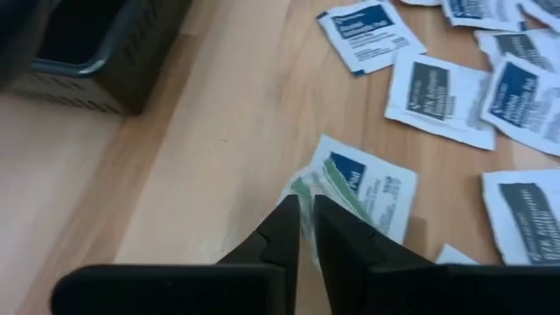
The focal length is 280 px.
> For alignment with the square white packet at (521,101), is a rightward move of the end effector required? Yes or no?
yes
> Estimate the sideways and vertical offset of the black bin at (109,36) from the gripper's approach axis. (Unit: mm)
70 millimeters left, 62 millimeters up
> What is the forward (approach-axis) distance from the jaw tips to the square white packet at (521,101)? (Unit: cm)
~5.6 centimeters
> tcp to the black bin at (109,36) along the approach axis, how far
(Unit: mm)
~9 millimeters
